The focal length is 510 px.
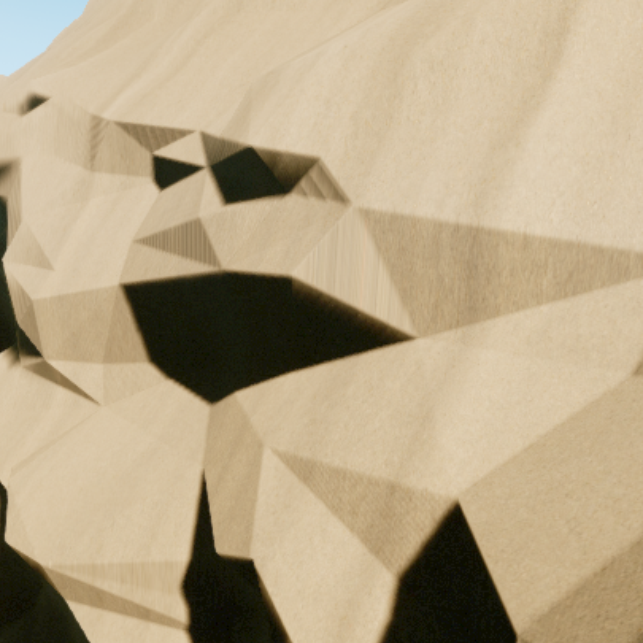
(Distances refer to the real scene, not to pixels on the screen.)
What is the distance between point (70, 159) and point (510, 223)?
4683mm

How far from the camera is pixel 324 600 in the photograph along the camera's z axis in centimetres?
222

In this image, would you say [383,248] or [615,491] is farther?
[383,248]

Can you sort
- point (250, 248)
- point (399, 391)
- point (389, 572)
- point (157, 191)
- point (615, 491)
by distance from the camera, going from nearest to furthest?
point (615, 491) → point (389, 572) → point (399, 391) → point (250, 248) → point (157, 191)

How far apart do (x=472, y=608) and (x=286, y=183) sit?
2.23 m

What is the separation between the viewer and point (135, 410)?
4261 mm

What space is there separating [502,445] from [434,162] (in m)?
1.31

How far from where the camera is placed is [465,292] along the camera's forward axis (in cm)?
241

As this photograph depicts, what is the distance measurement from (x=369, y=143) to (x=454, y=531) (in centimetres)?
184

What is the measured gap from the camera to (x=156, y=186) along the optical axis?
175 inches

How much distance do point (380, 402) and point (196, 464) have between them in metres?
1.53

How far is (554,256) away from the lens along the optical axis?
86.8 inches

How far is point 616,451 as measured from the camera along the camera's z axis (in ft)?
5.64

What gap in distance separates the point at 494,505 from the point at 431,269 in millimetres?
1065

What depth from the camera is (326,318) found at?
109 inches

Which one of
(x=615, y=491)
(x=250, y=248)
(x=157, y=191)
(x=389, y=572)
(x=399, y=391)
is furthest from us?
(x=157, y=191)

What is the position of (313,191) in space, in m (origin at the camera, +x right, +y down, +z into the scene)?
(-0.05, -0.74, 2.79)

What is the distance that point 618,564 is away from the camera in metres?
1.44

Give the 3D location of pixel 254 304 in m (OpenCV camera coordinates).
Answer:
(-0.43, -0.12, 3.16)

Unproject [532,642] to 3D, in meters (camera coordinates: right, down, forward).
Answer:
(0.53, 0.81, 1.41)

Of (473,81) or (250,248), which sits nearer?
(473,81)

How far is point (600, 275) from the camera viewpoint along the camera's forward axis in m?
2.15

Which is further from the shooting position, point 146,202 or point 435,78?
point 146,202
